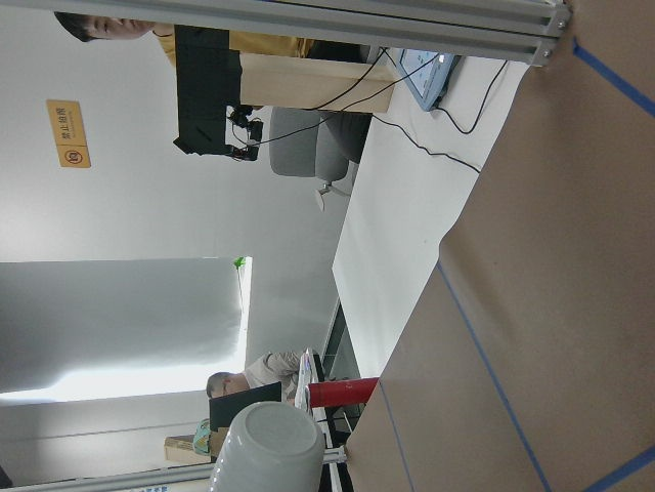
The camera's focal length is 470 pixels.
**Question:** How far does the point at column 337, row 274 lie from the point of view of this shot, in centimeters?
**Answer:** about 176.2 cm

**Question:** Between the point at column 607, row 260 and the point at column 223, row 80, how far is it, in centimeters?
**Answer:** about 94.8 cm

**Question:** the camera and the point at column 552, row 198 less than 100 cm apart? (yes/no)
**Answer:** yes

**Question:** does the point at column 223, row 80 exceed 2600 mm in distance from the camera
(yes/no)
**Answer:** no

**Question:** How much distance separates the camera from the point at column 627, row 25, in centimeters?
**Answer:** about 44.9 cm

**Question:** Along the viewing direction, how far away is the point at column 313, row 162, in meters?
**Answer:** about 2.477 m

